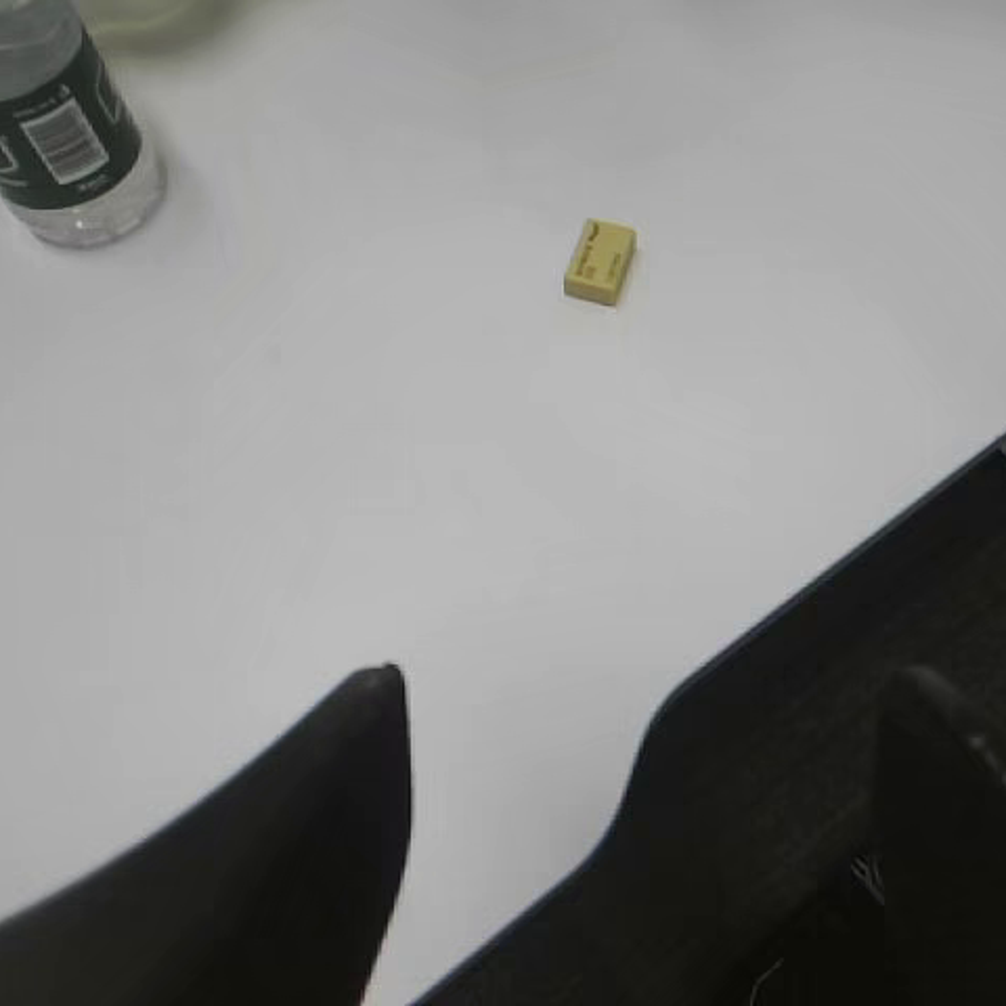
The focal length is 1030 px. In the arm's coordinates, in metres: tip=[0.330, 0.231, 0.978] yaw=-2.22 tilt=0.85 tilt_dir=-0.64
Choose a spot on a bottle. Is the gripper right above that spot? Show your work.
Bottle: pixel (36, 110)
Spot straight below the gripper: (625, 979)
Error right in the picture ≈ -0.198 m
Error up in the picture ≈ 0.235 m
Picture right, in the arm's axes = (cos(yaw), sin(yaw)) = (cos(-2.22), sin(-2.22)) = (-0.605, -0.797)
Picture up, in the arm's axes = (-sin(yaw), cos(yaw)) = (0.797, -0.605)
Move = error right · picture right + error up · picture up = -0.198 · (-0.605, -0.797) + 0.235 · (0.797, -0.605) = (0.307, 0.016) m
Goal = tip + move = (0.330, 0.231) + (0.307, 0.016) = (0.637, 0.247) m
Distance to move = √(0.307² + 0.016²) = 0.307 m
Lined up (within 0.02 m)? 0.307 ≥ 0.02, so no
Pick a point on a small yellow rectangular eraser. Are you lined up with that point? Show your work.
Small yellow rectangular eraser: pixel (600, 267)
Spot straight below the gripper: (625, 979)
Error right in the picture ≈ -0.013 m
Error up in the picture ≈ 0.227 m
Picture right, in the arm's axes = (cos(yaw), sin(yaw)) = (cos(-2.22), sin(-2.22)) = (-0.605, -0.797)
Picture up, in the arm's axes = (-sin(yaw), cos(yaw)) = (0.797, -0.605)
Move = error right · picture right + error up · picture up = -0.013 · (-0.605, -0.797) + 0.227 · (0.797, -0.605) = (0.189, -0.127) m
Goal = tip + move = (0.330, 0.231) + (0.189, -0.127) = (0.519, 0.104) m
Distance to move = √(0.189² + (-0.127)²) = 0.228 m
Lined up (within 0.02 m)? 0.228 ≥ 0.02, so no
